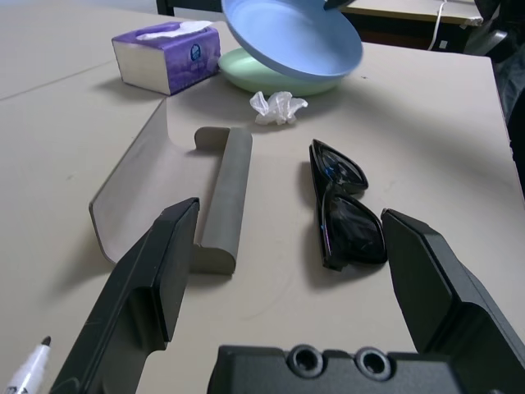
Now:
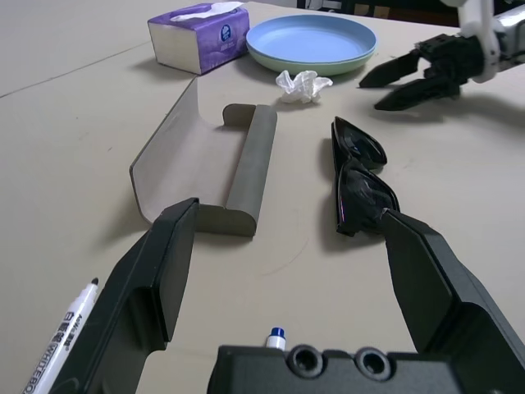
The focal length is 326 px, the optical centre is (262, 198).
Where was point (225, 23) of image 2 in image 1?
[195, 42]
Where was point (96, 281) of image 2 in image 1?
[47, 342]
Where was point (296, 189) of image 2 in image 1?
[276, 218]
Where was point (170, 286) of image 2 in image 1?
on the gripper
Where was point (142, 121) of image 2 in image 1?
[106, 146]
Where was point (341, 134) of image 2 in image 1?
[320, 157]
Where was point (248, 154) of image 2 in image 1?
[223, 183]
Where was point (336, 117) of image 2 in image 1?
[314, 140]
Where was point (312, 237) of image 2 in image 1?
[297, 272]
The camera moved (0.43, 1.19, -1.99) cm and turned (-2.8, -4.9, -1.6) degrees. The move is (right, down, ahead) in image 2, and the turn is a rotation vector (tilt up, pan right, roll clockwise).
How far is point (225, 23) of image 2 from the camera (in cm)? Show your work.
Same point in image 1: (195, 42)
Lens distortion: small
Without the rotation = (195, 42) rotated by (2.8, 4.9, 1.6) degrees = (227, 23)
Shift in x = 227 - 225 = 2 px, too small to triangulate
Depth by eye ~ 44.6 cm
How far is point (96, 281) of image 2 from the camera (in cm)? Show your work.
Same point in image 1: (47, 342)
Lens distortion: small
Without the rotation = (47, 342) rotated by (2.8, 4.9, 1.6) degrees = (85, 312)
Shift in y = 312 - 281 = 31 px
Pixels from centre = 312 - 198 = 114 px
Depth = (focal length * move down - pixels from centre * move ahead) / shift = (326 * 1.19 - 114 * (-1.99)) / 31 = (387.94 - (-226.86)) / 31 = 614.8 / 31 = 19.8 cm
